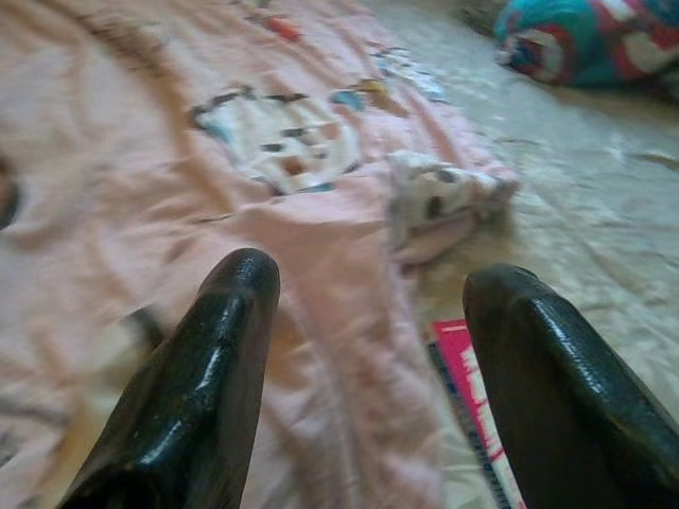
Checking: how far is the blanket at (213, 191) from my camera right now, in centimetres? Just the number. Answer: 34.8
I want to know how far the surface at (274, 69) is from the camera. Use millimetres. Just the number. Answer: 544
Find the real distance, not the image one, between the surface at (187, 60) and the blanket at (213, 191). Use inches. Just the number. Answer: 8.5
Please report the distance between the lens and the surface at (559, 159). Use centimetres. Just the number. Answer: 66.8
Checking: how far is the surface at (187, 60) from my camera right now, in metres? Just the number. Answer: 0.471
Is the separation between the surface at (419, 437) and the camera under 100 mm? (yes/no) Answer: No.
